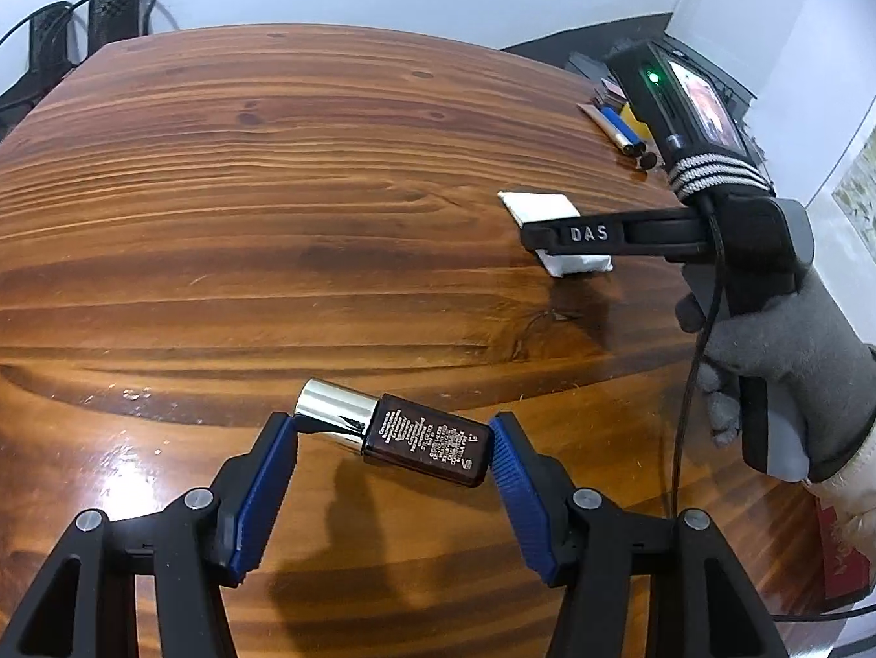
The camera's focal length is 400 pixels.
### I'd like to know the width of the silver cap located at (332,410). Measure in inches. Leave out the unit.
0.6

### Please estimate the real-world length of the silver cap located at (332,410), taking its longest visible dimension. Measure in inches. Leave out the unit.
0.9

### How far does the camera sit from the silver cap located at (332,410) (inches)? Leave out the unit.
4.5

